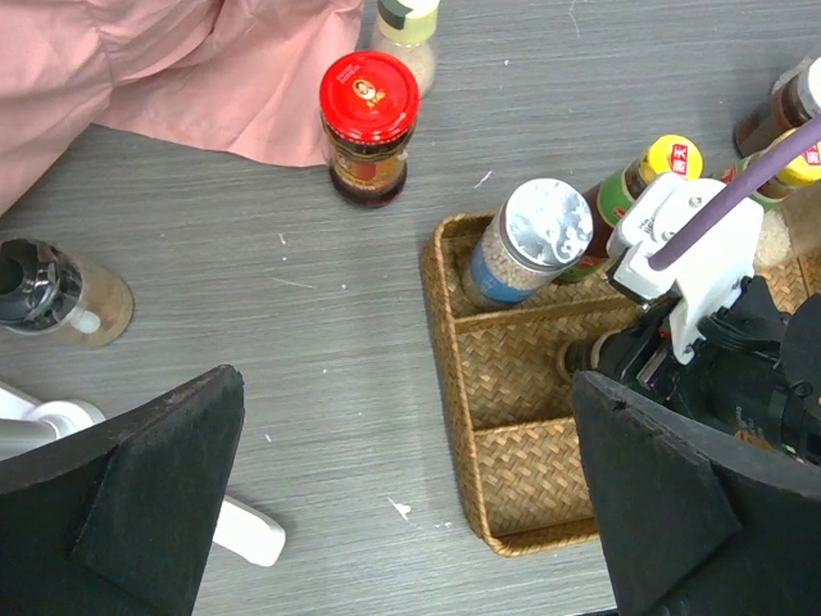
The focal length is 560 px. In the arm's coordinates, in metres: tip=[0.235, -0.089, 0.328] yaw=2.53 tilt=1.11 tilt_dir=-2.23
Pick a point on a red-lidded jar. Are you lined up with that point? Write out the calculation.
Red-lidded jar: pixel (368, 82)
Going straight down, the gripper lands at: (373, 423)
Offset right in the picture ≈ -0.011 m
Offset up in the picture ≈ 0.213 m
Picture right, in the arm's axes = (cos(yaw), sin(yaw)) = (cos(2.53), sin(2.53)) = (-0.819, 0.574)
Picture up, in the arm's axes = (-sin(yaw), cos(yaw)) = (-0.574, -0.819)
Move = offset right × picture right + offset up × picture up = -0.011 × (-0.819, 0.574) + 0.213 × (-0.574, -0.819) = (-0.113, -0.181) m
New position = tip + move = (0.235, -0.089) + (-0.113, -0.181) = (0.122, -0.270) m
Length of the move = √((-0.113)² + (-0.181)²) = 0.213 m
Lined up (within 0.02 m)? 0.213 ≥ 0.02, so no
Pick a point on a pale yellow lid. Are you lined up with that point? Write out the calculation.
Pale yellow lid: pixel (674, 154)
Going straight down, the gripper lands at: (373, 423)
Offset right in the picture ≈ 0.160 m
Offset up in the picture ≈ 0.140 m
Picture right, in the arm's axes = (cos(yaw), sin(yaw)) = (cos(2.53), sin(2.53)) = (-0.819, 0.574)
Picture up, in the arm's axes = (-sin(yaw), cos(yaw)) = (-0.574, -0.819)
Move = offset right × picture right + offset up × picture up = 0.160 × (-0.819, 0.574) + 0.140 × (-0.574, -0.819) = (-0.211, -0.023) m
New position = tip + move = (0.235, -0.089) + (-0.211, -0.023) = (0.024, -0.112) m
Length of the move = √((-0.211)² + (-0.023)²) = 0.212 m
Lined up (within 0.02 m)? 0.212 ≥ 0.02, so no
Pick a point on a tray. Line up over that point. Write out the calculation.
Tray: pixel (497, 347)
Going straight down, the gripper lands at: (373, 423)
Offset right in the picture ≈ 0.104 m
Offset up in the picture ≈ 0.064 m
Picture right, in the arm's axes = (cos(yaw), sin(yaw)) = (cos(2.53), sin(2.53)) = (-0.819, 0.574)
Picture up, in the arm's axes = (-sin(yaw), cos(yaw)) = (-0.574, -0.819)
Move = offset right × picture right + offset up × picture up = 0.104 × (-0.819, 0.574) + 0.064 × (-0.574, -0.819) = (-0.122, 0.007) m
New position = tip + move = (0.235, -0.089) + (-0.122, 0.007) = (0.113, -0.082) m
Length of the move = √((-0.122)² + 0.007²) = 0.122 m
Already lined up (within 0.02 m)? 0.122 ≥ 0.02, so no
